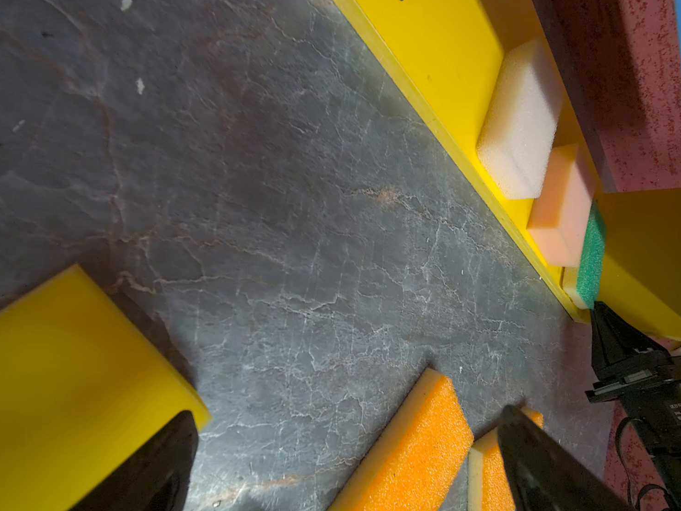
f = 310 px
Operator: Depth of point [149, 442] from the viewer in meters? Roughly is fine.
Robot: 0.08 m
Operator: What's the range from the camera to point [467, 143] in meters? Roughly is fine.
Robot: 0.24 m
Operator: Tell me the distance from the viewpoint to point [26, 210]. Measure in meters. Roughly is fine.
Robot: 0.11 m
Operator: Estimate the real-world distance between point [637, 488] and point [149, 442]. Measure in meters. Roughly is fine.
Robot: 0.86 m
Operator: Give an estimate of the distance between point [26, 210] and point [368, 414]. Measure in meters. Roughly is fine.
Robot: 0.20 m
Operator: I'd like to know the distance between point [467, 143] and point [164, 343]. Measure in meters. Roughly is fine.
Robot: 0.24 m
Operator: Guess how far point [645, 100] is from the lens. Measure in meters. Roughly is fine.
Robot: 0.44 m
